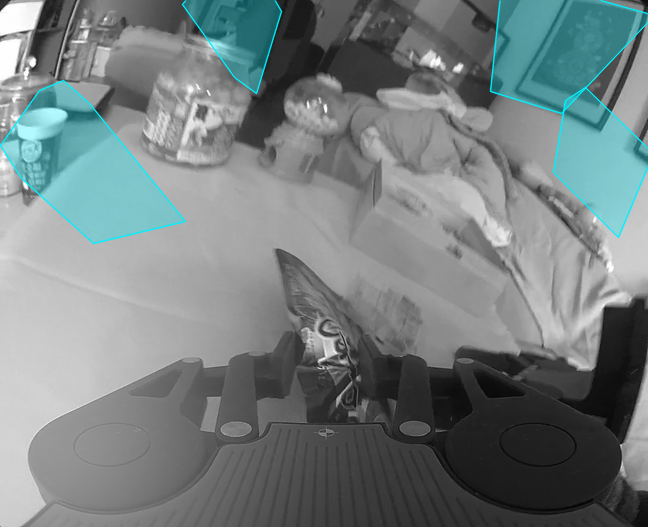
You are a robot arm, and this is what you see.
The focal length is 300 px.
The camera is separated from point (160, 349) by 15 centimetres.
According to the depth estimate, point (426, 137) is 98 centimetres from the camera.
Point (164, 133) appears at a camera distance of 27 centimetres.
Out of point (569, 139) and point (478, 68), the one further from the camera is point (478, 68).
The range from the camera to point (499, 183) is 96 centimetres.
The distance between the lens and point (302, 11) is 101 centimetres.
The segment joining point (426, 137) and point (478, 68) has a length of 110 centimetres.
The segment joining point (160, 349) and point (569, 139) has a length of 171 centimetres.
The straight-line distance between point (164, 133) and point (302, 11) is 126 centimetres.
